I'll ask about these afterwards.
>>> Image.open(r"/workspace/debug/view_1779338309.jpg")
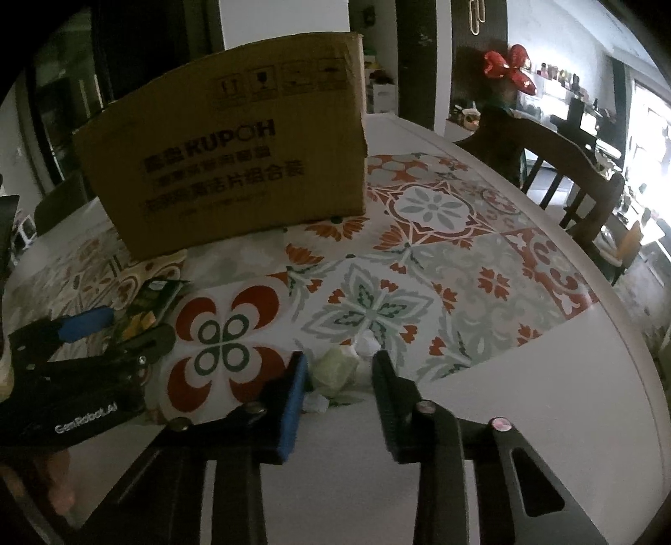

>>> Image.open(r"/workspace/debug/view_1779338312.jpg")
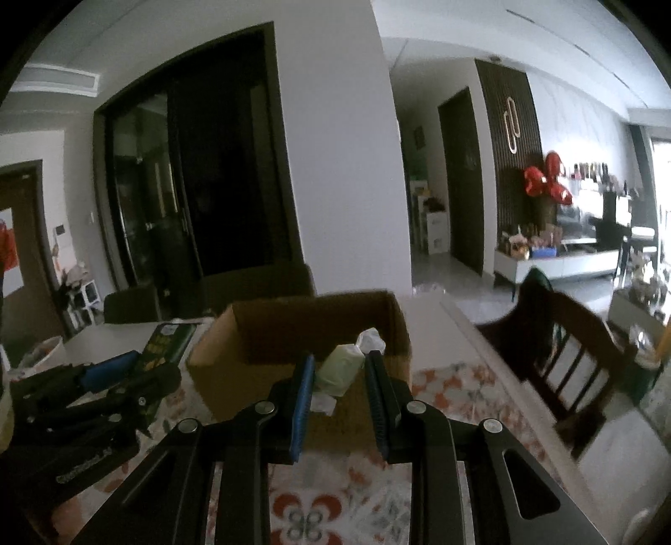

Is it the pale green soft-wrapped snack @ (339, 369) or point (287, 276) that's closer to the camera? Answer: The pale green soft-wrapped snack @ (339, 369)
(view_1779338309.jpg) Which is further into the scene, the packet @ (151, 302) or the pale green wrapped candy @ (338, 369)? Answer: The packet
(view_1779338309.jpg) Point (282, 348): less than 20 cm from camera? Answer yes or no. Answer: Yes
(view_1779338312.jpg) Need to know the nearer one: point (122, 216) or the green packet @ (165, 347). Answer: The green packet @ (165, 347)
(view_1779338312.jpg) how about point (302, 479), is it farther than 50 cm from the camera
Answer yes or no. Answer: No
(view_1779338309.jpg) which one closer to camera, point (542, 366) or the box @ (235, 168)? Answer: Point (542, 366)
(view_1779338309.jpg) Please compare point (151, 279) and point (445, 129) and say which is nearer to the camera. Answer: Point (151, 279)
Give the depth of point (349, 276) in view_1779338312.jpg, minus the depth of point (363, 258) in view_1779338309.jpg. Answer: 127.4 cm
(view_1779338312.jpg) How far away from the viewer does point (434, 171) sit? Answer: About 332.8 cm
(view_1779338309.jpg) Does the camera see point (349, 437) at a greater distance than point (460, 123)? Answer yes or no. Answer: No
